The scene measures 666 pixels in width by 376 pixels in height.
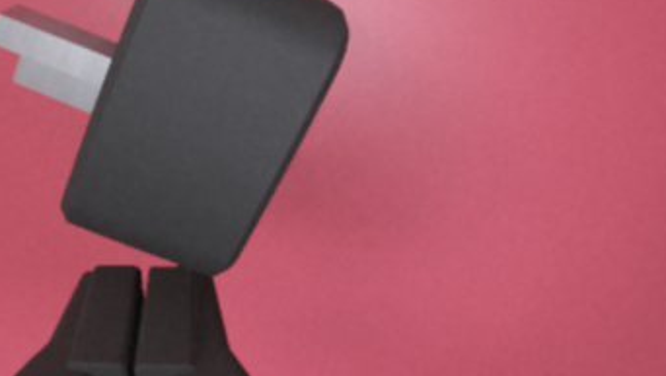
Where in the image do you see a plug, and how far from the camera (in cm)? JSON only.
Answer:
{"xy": [182, 90], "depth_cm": 5.5}

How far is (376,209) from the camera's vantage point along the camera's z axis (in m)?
0.119

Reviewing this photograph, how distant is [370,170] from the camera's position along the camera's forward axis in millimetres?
114

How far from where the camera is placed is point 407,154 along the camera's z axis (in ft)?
0.375

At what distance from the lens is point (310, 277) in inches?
4.90

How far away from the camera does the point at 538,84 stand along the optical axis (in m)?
0.113

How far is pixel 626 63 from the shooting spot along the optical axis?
0.379ft

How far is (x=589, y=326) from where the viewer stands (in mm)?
156
